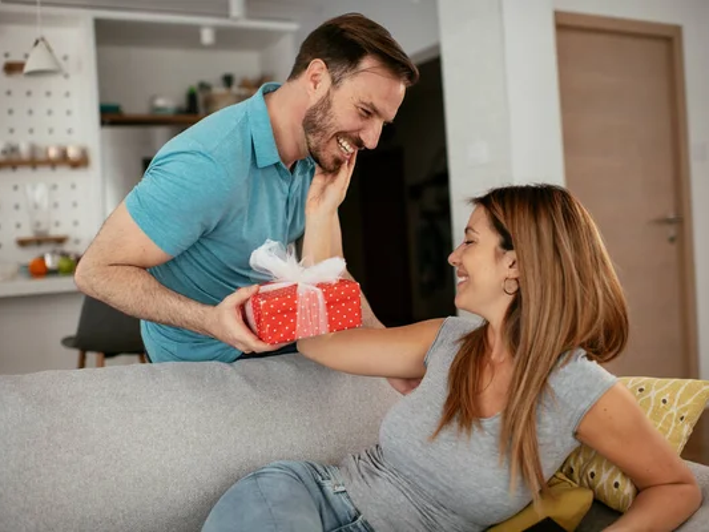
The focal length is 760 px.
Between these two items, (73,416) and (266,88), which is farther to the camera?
(266,88)

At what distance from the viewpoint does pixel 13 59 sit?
17.2 ft

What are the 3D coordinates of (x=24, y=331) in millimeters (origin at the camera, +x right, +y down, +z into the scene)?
(-2159, 431, 4967)

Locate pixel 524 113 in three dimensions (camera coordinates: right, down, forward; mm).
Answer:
(835, -747, 3731)

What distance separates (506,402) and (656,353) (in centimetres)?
320

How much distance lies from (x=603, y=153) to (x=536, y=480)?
3.09 meters

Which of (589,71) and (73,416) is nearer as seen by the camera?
(73,416)

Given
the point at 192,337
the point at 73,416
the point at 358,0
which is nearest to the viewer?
the point at 73,416

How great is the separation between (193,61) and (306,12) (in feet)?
3.31

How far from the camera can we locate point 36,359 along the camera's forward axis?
504 centimetres

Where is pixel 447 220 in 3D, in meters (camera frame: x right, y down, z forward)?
(0.87, -0.43, 7.14)

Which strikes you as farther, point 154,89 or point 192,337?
point 154,89

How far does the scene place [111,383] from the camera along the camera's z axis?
1.65m

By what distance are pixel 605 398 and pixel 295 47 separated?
16.9 feet

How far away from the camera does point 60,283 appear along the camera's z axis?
4.63 metres

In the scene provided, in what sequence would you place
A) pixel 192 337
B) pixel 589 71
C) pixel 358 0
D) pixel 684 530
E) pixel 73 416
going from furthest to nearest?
pixel 358 0 → pixel 589 71 → pixel 192 337 → pixel 73 416 → pixel 684 530

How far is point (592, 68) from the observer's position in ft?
13.4

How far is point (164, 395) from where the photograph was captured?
5.47 ft

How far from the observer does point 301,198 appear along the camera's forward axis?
6.26 ft

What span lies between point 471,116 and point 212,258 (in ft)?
8.08

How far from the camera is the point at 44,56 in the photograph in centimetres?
463

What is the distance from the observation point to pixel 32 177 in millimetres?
5310

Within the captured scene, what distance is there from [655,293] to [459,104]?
156cm
